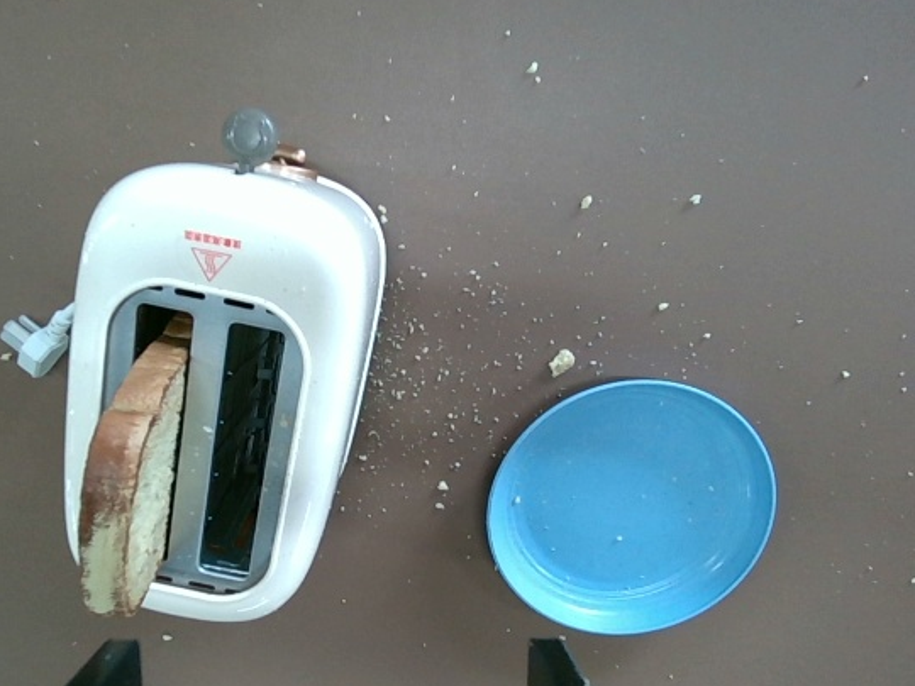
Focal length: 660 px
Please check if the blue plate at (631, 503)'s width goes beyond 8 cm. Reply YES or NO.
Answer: YES.
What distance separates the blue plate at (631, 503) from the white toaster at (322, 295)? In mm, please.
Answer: 306
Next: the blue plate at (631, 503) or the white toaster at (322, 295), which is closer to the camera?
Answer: white toaster
